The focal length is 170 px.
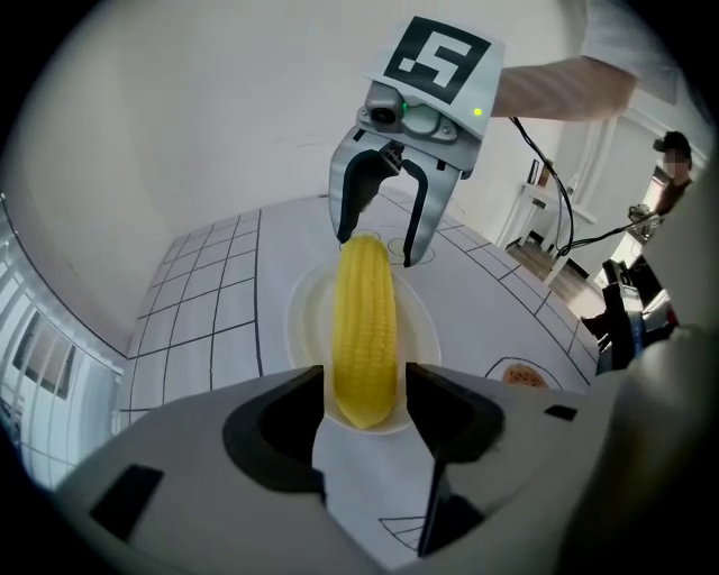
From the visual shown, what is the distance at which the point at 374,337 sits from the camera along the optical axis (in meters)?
0.091

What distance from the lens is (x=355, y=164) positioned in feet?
0.434

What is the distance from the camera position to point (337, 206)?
15.3 centimetres

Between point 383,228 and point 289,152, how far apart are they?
0.280 metres

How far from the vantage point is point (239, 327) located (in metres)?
0.147

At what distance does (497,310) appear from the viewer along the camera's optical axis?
165mm

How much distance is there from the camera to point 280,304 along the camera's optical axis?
0.553 feet

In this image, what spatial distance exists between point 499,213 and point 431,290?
3.936 ft

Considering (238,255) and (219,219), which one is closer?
(238,255)

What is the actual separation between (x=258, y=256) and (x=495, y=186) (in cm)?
112.9

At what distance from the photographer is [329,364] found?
12.6cm

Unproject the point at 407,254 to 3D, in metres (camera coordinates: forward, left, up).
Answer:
(0.146, -0.041, 0.028)

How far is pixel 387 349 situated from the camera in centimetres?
8.9

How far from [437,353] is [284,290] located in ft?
0.548

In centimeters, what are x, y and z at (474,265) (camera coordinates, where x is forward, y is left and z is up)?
(21.8, -16.4, 3.0)

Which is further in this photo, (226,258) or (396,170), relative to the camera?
(226,258)

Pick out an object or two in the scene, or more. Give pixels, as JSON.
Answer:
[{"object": "green light", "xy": [478, 111]}, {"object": "thin black cable", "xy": [553, 172]}]

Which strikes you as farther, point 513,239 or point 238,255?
point 513,239
